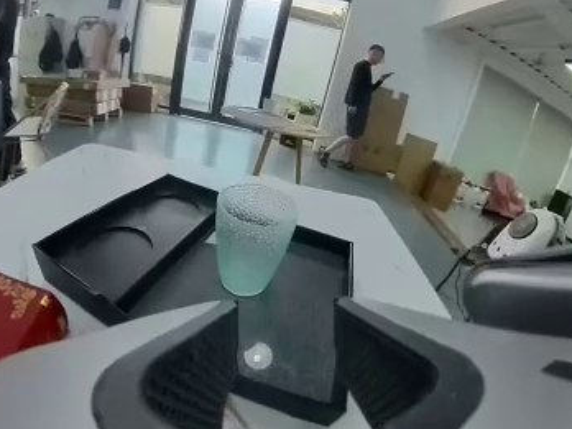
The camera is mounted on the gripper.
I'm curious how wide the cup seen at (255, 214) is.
6.7 cm
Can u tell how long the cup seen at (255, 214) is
11.1 cm
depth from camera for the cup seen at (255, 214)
22.4 cm
